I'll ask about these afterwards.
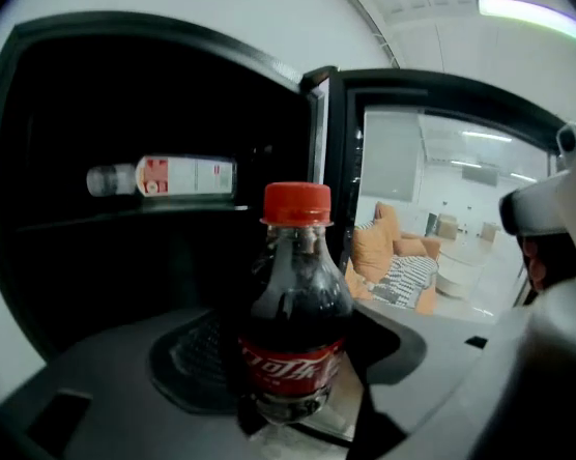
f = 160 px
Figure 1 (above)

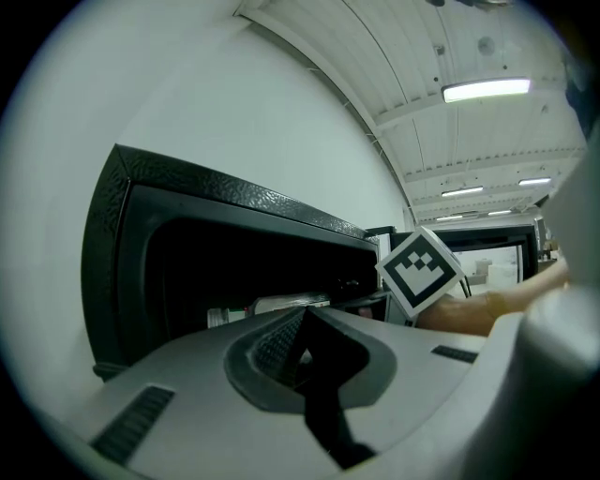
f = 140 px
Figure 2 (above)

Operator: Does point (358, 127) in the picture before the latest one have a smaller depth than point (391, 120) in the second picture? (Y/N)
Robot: Y
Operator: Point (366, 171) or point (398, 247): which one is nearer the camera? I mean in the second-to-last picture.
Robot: point (366, 171)
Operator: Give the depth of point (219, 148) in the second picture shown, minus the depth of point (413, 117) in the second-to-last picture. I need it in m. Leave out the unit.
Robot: 0.240
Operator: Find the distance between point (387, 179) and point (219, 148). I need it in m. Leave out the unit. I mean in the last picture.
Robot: 2.521
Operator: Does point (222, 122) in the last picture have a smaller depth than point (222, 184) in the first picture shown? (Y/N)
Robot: N
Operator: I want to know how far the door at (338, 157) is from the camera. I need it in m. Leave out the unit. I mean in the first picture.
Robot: 0.161
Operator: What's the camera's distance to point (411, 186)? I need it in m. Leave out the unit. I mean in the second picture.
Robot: 2.749
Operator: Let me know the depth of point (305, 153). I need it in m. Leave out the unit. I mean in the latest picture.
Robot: 0.665
